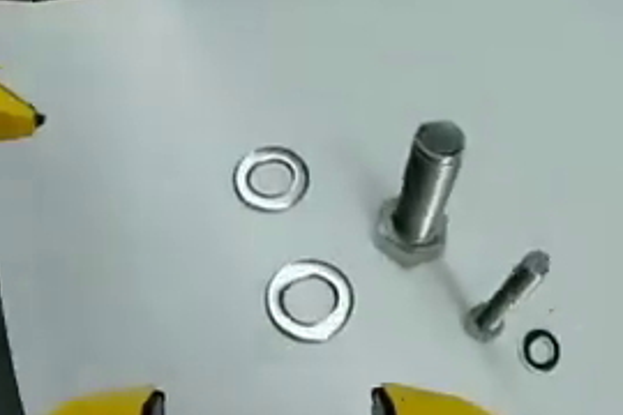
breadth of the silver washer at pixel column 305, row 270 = 4 centimetres
